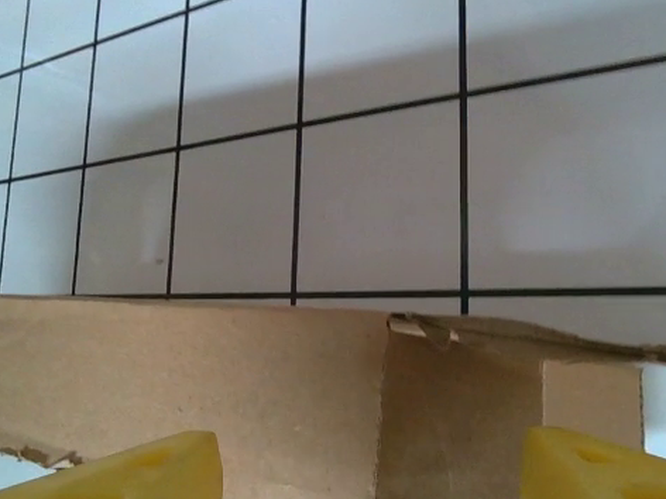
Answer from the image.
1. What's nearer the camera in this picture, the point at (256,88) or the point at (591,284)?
the point at (591,284)
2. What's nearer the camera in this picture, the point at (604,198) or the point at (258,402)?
the point at (258,402)
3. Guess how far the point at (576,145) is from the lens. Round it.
25 cm
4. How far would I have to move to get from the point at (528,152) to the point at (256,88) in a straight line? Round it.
18 cm
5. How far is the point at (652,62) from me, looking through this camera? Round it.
23 cm
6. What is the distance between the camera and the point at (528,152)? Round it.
26 cm
